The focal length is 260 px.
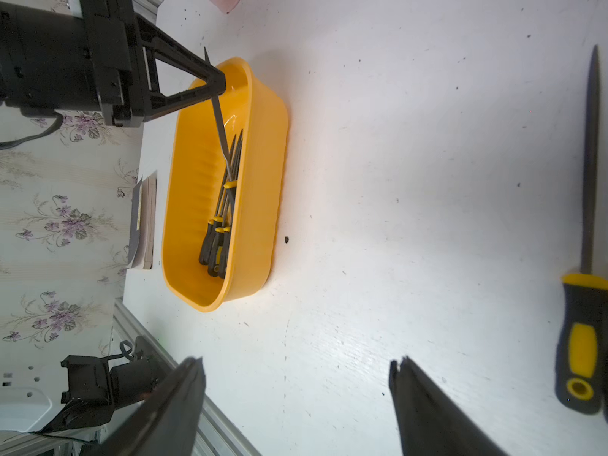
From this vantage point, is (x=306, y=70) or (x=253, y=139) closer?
(x=253, y=139)

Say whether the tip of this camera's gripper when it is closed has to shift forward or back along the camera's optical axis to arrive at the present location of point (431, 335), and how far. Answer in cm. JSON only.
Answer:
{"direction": "forward", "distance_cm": 8.6}

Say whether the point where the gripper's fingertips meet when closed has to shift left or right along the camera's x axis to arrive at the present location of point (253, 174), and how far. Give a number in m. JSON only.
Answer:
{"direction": "left", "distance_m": 0.044}

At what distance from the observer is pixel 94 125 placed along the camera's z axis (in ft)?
1.919

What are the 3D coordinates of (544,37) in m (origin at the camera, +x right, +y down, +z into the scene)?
(0.139, -0.103, 0.156)

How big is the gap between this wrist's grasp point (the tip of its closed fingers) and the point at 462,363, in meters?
0.132

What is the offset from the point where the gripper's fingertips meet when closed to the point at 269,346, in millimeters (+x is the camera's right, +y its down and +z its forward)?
(-34, 70, 183)

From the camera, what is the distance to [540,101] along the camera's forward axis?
0.155m

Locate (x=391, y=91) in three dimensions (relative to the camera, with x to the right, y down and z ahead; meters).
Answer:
(0.070, -0.103, 0.212)

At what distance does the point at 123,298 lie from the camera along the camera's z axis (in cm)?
60.3

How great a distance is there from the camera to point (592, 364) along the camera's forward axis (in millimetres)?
126

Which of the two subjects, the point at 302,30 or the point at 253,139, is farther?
the point at 302,30

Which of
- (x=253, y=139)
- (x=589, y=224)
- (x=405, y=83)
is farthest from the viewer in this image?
(x=253, y=139)

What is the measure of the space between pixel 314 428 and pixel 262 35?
417 mm

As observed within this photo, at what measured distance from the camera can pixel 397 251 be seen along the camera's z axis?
0.199 m

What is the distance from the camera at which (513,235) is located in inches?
6.22

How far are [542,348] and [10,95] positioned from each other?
353 millimetres

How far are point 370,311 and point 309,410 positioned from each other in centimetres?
11.2

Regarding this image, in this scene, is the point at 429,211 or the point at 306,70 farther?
the point at 306,70

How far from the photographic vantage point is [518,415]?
151mm

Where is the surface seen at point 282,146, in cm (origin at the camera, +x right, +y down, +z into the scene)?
(-2.4, -8.1, 27.4)

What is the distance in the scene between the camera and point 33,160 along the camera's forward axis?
0.514 meters

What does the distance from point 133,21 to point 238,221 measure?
153mm

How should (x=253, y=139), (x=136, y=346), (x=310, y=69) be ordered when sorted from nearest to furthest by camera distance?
(x=253, y=139), (x=310, y=69), (x=136, y=346)

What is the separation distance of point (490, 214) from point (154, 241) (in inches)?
21.18

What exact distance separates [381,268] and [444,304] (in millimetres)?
48

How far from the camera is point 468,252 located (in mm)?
171
